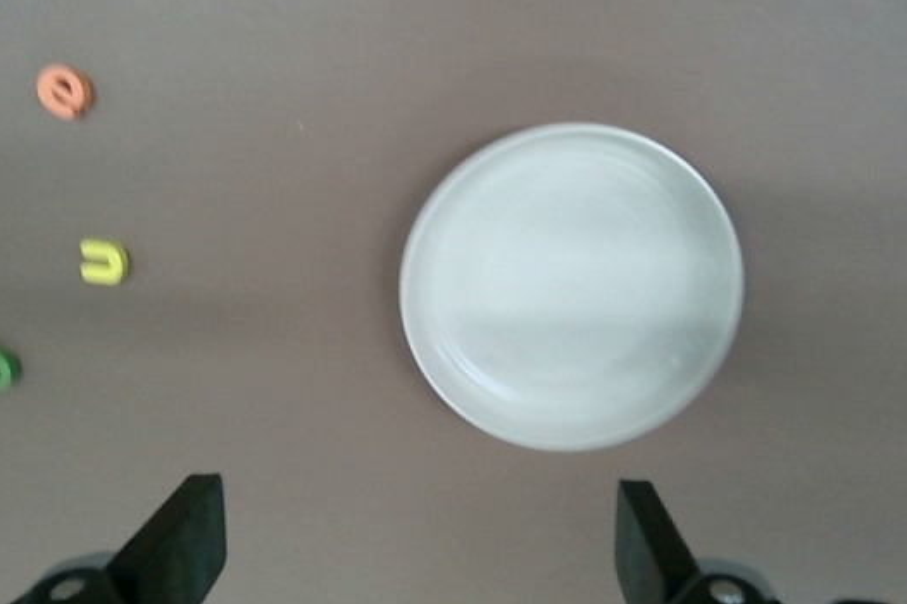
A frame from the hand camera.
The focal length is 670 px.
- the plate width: 0.198 meters
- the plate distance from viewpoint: 0.402 meters
